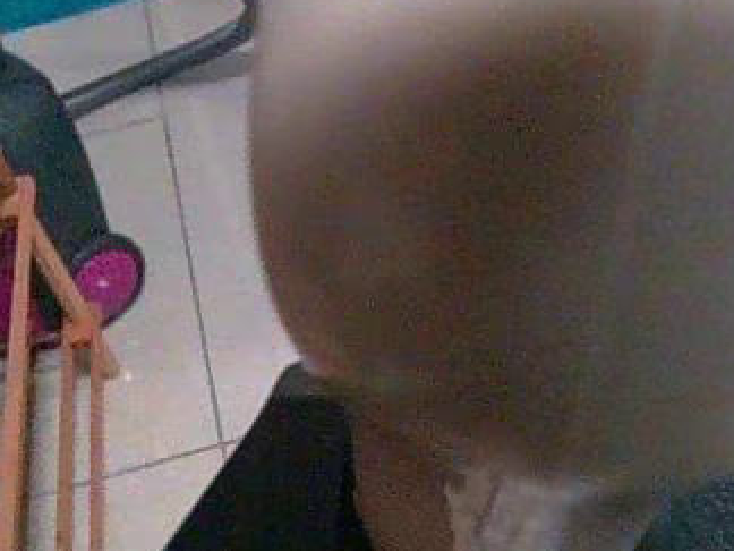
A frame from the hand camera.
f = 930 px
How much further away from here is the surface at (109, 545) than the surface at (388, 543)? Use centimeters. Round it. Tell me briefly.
75 cm, approximately.
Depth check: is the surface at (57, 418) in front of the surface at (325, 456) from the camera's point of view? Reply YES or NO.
NO
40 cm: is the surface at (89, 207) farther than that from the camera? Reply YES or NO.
YES
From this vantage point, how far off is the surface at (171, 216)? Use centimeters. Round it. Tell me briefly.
106 cm from the camera.
